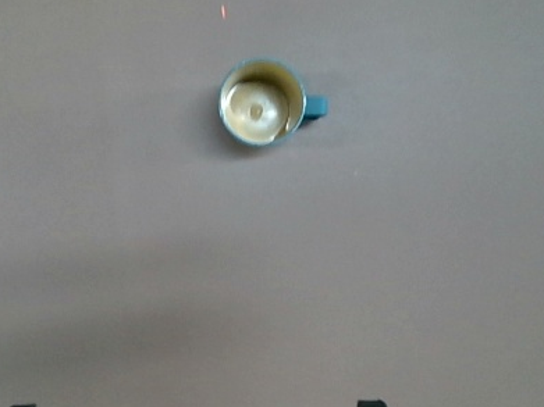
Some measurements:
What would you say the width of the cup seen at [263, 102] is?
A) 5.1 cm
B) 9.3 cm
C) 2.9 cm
B
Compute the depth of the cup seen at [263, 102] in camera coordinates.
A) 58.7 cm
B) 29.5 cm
A
